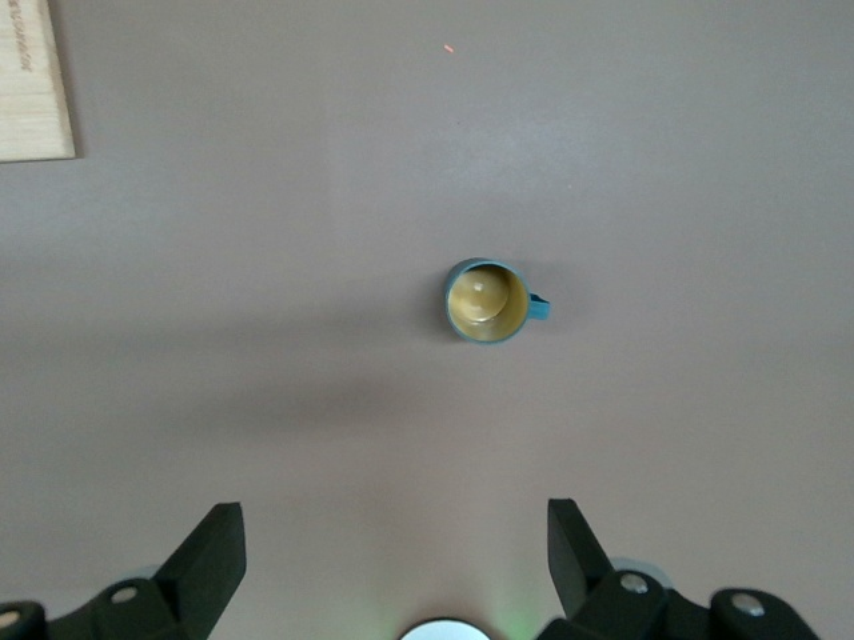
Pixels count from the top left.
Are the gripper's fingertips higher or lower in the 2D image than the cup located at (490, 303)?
Lower

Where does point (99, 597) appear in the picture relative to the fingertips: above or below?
Below

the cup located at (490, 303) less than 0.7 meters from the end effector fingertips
Yes

